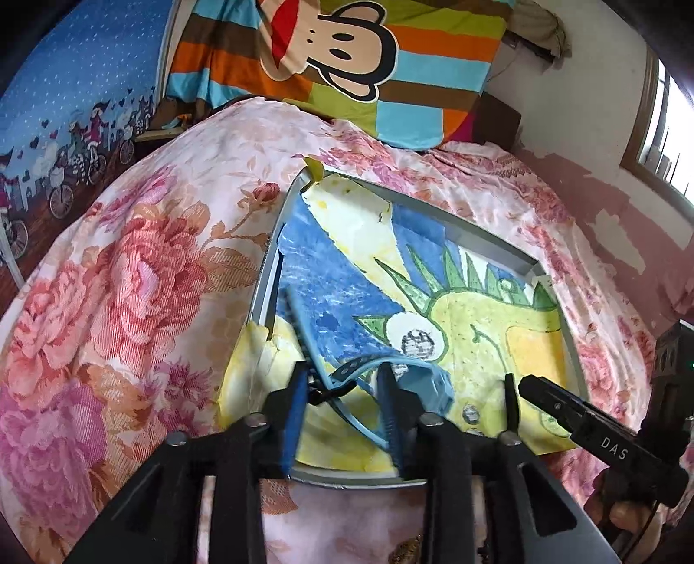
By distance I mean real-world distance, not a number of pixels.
Question: Distance between point (x=179, y=372) and point (x=424, y=456) please
A rough figure will do.
Answer: About 15 cm.

Question: At what distance from the camera does point (x=423, y=163) appear? A rough figure will do.
Answer: Around 66 cm.

Question: Is point (x=285, y=511) or point (x=179, y=372) the nearer one?
Answer: Should be point (x=285, y=511).

Question: How far does point (x=333, y=441) sit from point (x=423, y=163)? A rough figure will do.
Answer: Estimated: 74 cm.

